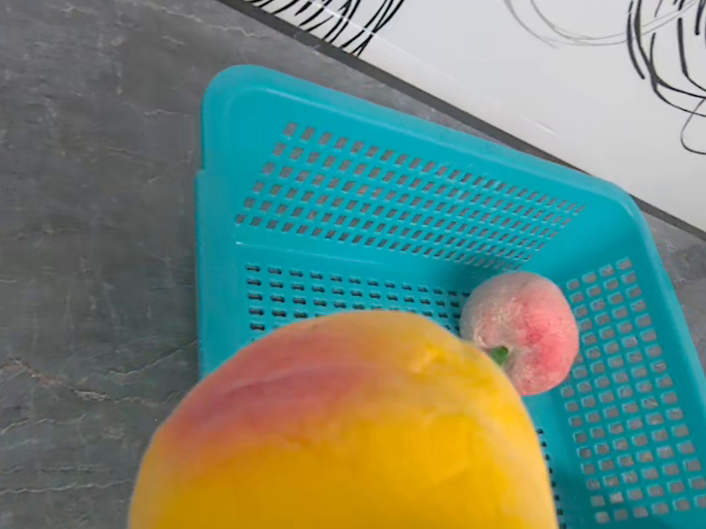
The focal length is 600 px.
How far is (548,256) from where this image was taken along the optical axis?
1.557 ft

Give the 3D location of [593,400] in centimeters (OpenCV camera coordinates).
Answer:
(17.8, 9.5, 44.6)

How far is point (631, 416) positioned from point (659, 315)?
0.070 metres

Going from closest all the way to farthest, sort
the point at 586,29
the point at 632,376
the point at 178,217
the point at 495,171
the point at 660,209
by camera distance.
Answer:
the point at 178,217 → the point at 495,171 → the point at 632,376 → the point at 586,29 → the point at 660,209

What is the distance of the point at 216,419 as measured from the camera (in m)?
0.086

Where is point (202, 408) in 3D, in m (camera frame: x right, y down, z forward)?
(-0.022, 0.020, 0.088)

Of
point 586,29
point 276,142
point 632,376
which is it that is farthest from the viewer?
point 586,29

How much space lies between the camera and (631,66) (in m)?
0.584

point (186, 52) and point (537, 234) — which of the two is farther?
point (537, 234)

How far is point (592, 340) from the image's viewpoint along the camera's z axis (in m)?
0.455

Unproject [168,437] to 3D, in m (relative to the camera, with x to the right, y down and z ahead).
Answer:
(-0.028, 0.024, 0.089)

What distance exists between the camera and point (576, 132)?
25.73 inches

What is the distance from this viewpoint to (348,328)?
0.099m

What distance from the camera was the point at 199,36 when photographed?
1.369ft

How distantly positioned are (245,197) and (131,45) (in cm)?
13.5

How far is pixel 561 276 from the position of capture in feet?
1.567

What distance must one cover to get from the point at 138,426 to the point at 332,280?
0.151 metres

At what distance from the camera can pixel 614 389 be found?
43.7 centimetres

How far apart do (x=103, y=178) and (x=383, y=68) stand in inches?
12.21

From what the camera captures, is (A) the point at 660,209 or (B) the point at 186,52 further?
(A) the point at 660,209

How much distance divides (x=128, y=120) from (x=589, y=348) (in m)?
0.358

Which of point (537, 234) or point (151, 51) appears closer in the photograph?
point (151, 51)

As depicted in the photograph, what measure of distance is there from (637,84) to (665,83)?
28 millimetres
